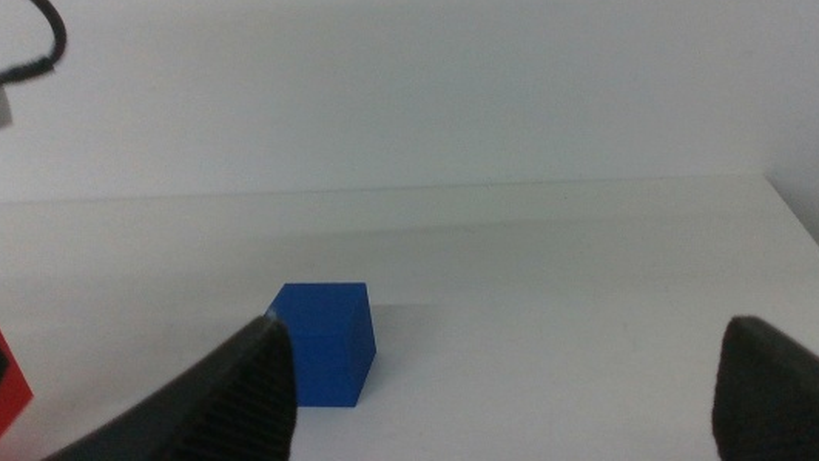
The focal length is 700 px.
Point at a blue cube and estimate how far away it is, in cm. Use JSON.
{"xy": [323, 309], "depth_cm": 39.1}
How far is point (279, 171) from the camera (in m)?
0.668
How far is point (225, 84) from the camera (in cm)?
63.6
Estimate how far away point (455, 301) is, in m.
0.483
